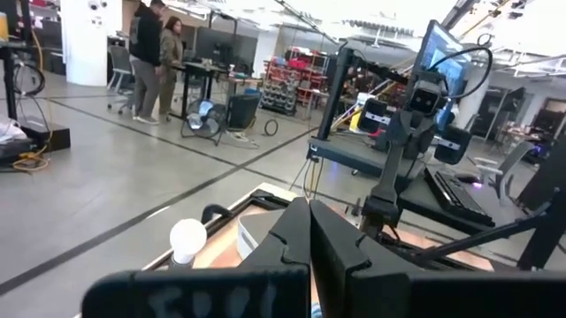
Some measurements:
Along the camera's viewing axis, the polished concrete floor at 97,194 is 2031 millimetres out.
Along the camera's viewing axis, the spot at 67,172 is 2242 millimetres out.
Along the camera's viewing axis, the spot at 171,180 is 2369 millimetres out.
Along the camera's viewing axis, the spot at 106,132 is 3069 millimetres out.
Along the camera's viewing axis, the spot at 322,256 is 83 millimetres out.
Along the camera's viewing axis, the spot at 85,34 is 3783 millimetres out.
